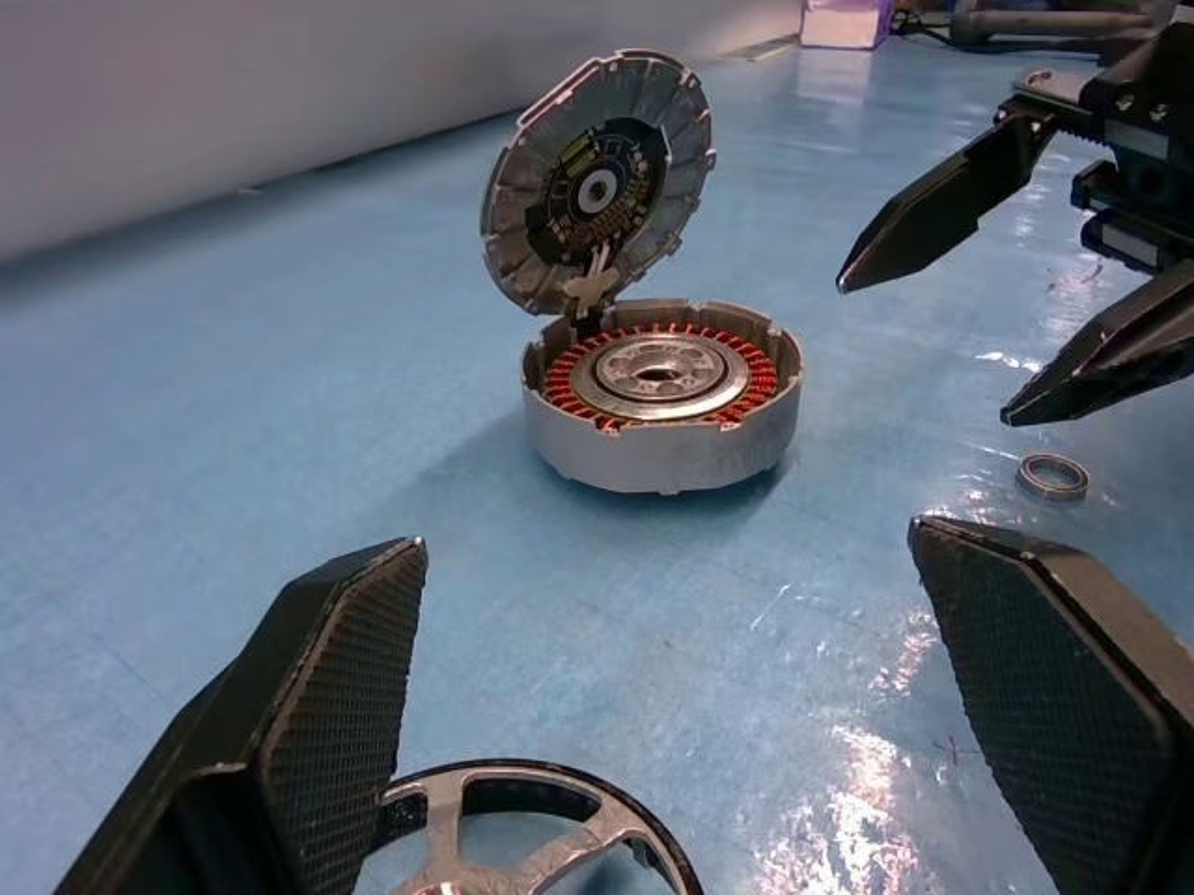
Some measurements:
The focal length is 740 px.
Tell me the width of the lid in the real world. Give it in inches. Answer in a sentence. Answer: A gripper closing on the lid needs an opening of about 3.4 inches.
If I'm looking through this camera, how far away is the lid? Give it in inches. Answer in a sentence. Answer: The lid sits 9.2 inches from the camera.
